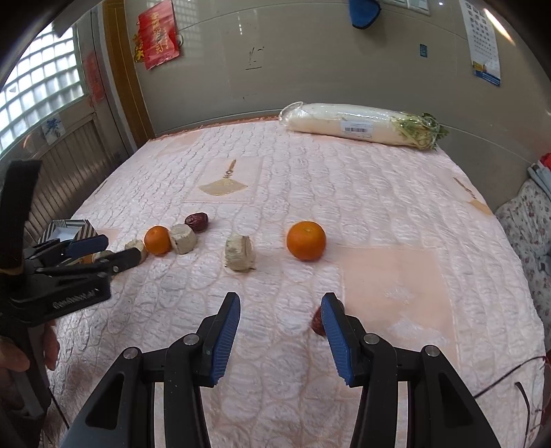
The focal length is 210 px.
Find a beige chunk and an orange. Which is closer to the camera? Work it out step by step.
Beige chunk: at (182, 237), depth ≈ 20.2 cm
Orange: at (307, 235), depth ≈ 17.3 cm
Comparison: 17.3 < 20.2
Closer: orange
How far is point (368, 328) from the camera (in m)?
0.138
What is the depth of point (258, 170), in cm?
30.9
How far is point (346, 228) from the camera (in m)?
0.209
